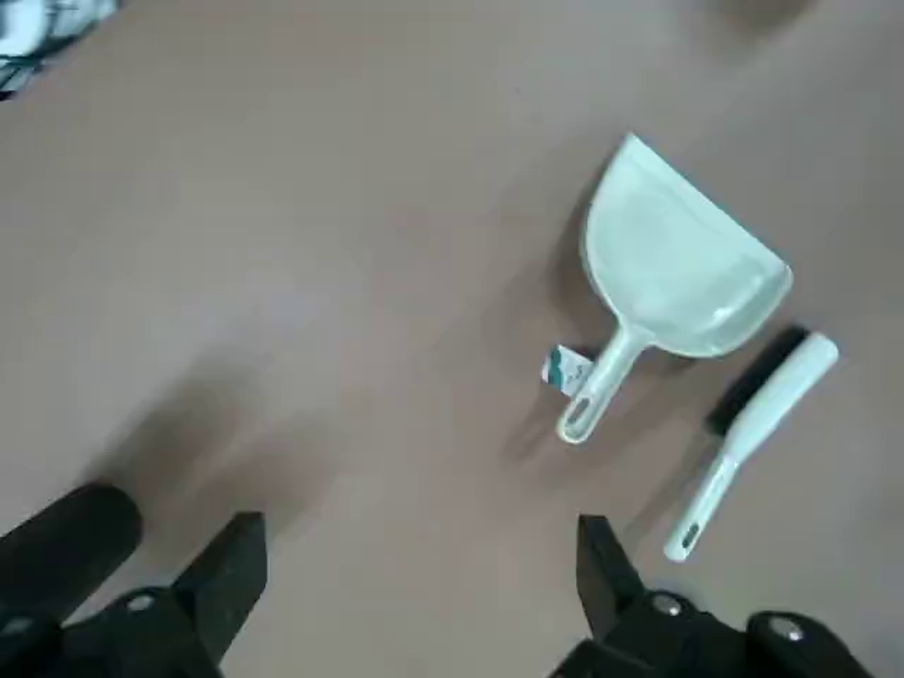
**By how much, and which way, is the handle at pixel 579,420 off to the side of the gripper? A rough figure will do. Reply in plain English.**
Roughly 12 centimetres right.

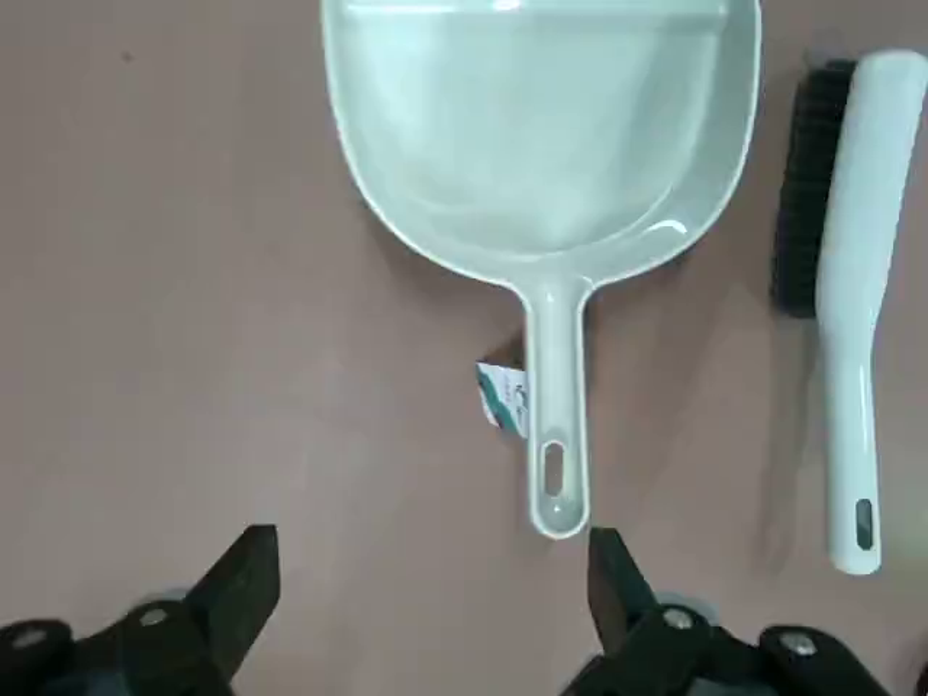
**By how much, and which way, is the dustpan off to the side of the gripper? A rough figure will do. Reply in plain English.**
Roughly 5 centimetres right.

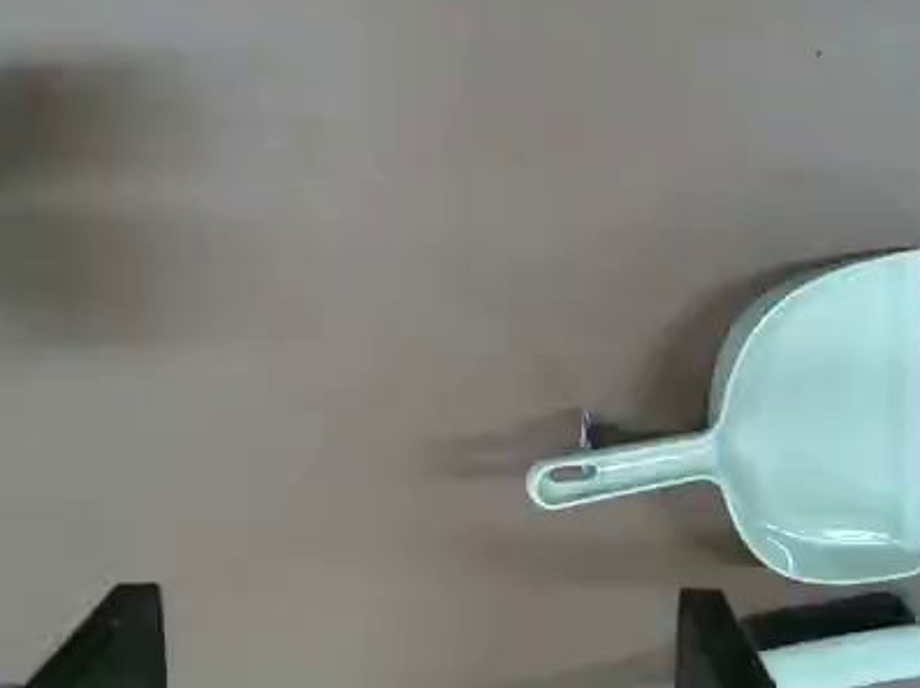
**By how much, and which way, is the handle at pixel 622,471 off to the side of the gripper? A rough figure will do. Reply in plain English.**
Roughly 10 centimetres right.

